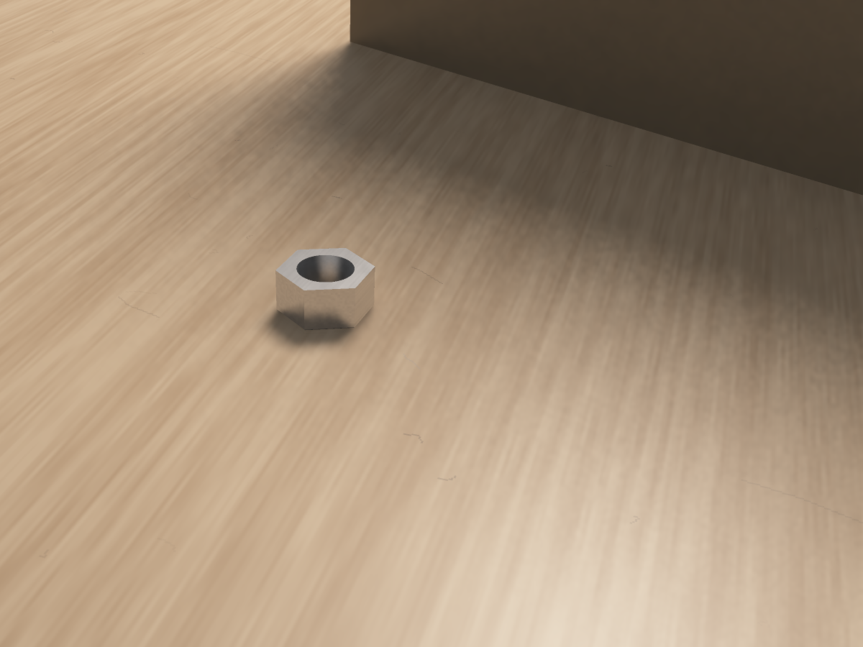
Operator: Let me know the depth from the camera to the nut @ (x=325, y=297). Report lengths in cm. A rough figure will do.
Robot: 25
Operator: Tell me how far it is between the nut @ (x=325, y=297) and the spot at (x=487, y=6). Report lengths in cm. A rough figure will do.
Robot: 18
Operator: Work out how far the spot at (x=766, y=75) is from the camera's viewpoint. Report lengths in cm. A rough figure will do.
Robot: 33
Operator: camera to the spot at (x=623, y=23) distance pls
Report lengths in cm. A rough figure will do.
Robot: 36
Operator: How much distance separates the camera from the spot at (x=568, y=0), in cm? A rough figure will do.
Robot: 37
